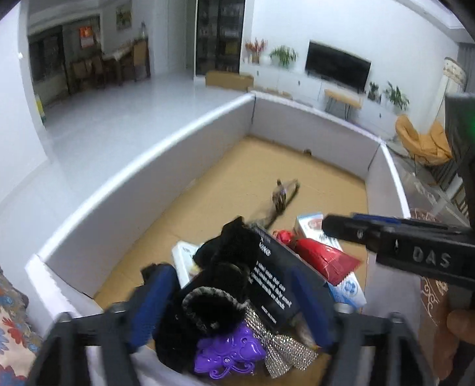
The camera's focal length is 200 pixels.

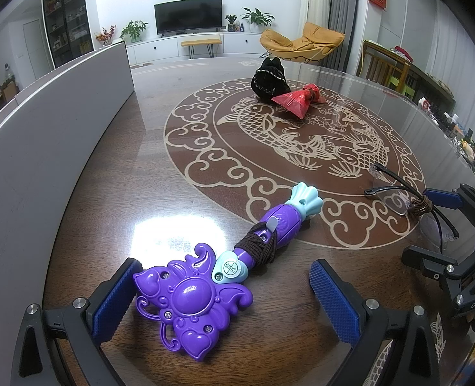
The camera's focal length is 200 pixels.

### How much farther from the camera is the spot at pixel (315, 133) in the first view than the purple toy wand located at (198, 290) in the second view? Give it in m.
0.31 m

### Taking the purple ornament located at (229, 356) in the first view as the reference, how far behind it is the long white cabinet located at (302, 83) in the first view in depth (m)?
roughly 2.35 m

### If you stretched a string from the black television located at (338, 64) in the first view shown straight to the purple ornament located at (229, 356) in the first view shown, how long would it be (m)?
roughly 3.16 m

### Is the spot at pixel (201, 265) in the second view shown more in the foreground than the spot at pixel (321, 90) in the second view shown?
yes

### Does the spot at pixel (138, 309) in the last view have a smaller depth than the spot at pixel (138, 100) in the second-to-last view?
yes

